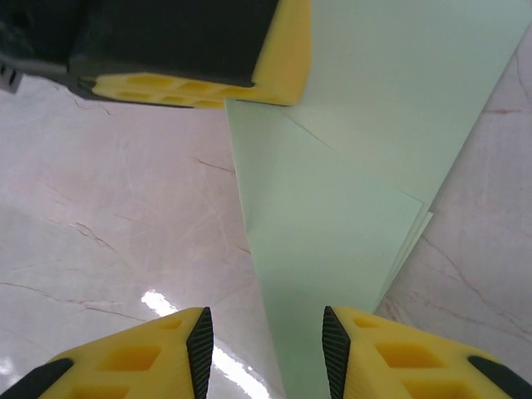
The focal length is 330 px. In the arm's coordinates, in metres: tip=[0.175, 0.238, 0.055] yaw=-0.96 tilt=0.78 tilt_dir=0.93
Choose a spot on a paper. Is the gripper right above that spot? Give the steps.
Paper: pixel (327, 228)
Where the gripper would land: (300, 313)
Gap right in the image ≈ 0.015 m
Gap up in the image ≈ 0.034 m
Image right, in the arm's axes = (cos(yaw), sin(yaw)) = (cos(-0.96), sin(-0.96)) = (0.574, -0.819)
Image up, in the arm's axes = (-sin(yaw), cos(yaw)) = (0.819, 0.574)
Move = gap right × image right + gap up × image up = 0.015 × (0.574, -0.819) + 0.034 × (0.819, 0.574) = (0.036, 0.007) m
Goal = tip + move = (0.175, 0.238) + (0.036, 0.007) = (0.211, 0.245) m
Distance to move = √(0.036² + 0.007²) = 0.037 m
Lined up (within 0.02 m)? 0.037 ≥ 0.02, so no
